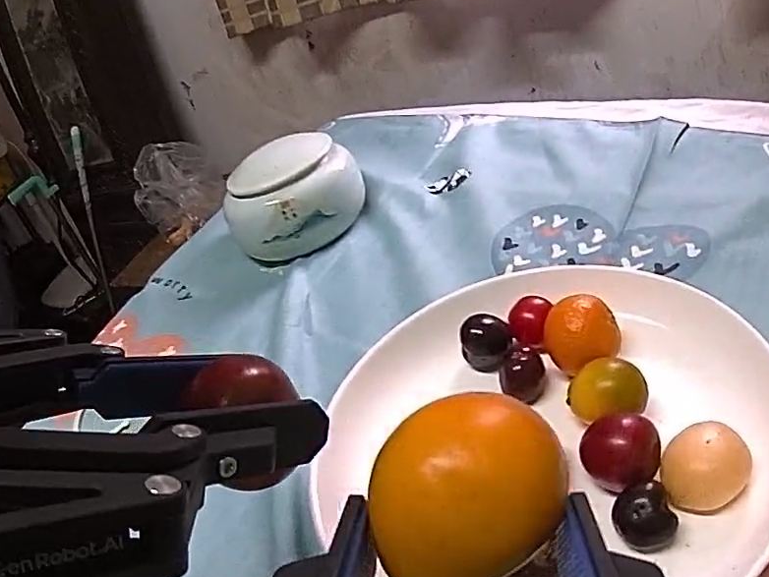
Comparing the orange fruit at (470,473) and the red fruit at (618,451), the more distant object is the red fruit.
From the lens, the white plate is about 326 millimeters away.
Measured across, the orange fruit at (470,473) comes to 38 millimeters.
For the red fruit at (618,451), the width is 38 millimeters.
